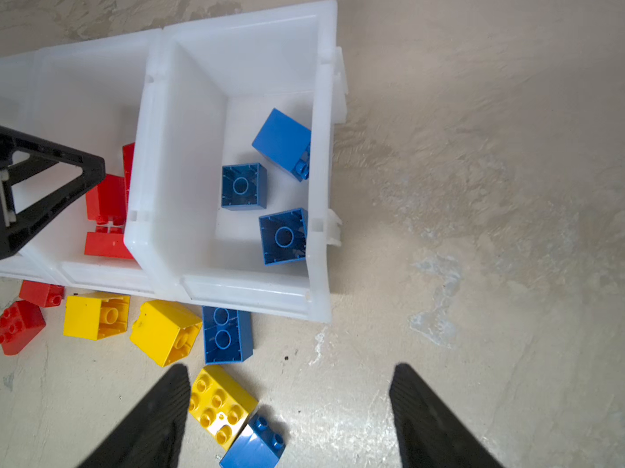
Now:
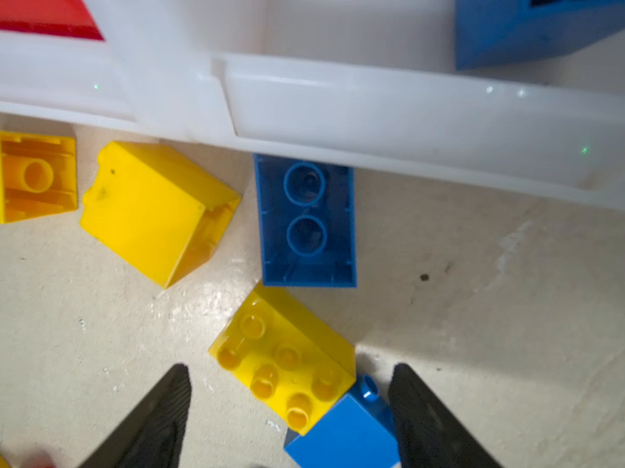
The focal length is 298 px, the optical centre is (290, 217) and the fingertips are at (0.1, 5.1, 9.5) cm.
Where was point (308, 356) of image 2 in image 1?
[226, 402]
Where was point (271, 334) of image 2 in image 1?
[209, 390]
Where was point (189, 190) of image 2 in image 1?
[174, 321]
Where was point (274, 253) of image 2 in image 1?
[210, 348]
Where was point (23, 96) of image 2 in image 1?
[114, 285]
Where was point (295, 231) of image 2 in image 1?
[218, 337]
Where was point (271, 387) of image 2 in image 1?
[210, 421]
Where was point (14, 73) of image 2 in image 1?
[113, 278]
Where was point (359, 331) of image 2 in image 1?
[261, 391]
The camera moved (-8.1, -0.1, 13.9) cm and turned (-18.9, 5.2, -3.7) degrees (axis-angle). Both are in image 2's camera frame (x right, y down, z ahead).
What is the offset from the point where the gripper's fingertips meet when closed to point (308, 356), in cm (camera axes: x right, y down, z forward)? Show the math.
Match in image 1: (226, 402)
Lens distortion: small
With the camera's turn undone = (226, 402) rotated by (18.9, -5.2, 3.7) degrees = (199, 283)
Disparity in x = 199 - 308 = -109 px
Pixels from centre = 199 - 290 = -91 px
Depth = (focal length * move right - pixels from centre * move ahead) / disparity = (298 * (-8.1) - (-91) * 13.9) / (-109) = (-2413.8 - (-1264.9)) / (-109) = -1148.9 / (-109) = 10.5 cm
Right of the camera ≈ 0.6 cm
Down from the camera ≈ 4.6 cm
Offset = (right, down, depth) - fingertips = (0.6, 4.6, 10.5) - (0.1, 5.1, 9.5) = (0.5, -0.5, 1.0) cm
Would closing now pinch that exact spot? maybe
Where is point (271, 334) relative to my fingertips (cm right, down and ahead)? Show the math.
Match in image 1: (209, 390)
Lens distortion: small
With the camera's turn undone = (209, 390) rotated by (18.9, -5.2, 3.7) degrees = (183, 274)
Disparity in x = 183 - 271 = -88 px
Pixels from centre = 183 - 290 = -107 px
Depth = (focal length * move right - pixels from centre * move ahead) / disparity = (298 * (-8.1) - (-107) * 13.9) / (-88) = (-2413.8 - (-1487.3)) / (-88) = -926.5 / (-88) = 10.5 cm
Right of the camera ≈ -0.7 cm
Down from the camera ≈ 3.9 cm
Offset = (right, down, depth) - fingertips = (-0.7, 3.9, 10.5) - (0.1, 5.1, 9.5) = (-0.8, -1.2, 1.0) cm
Would closing now pinch that exact spot? maybe
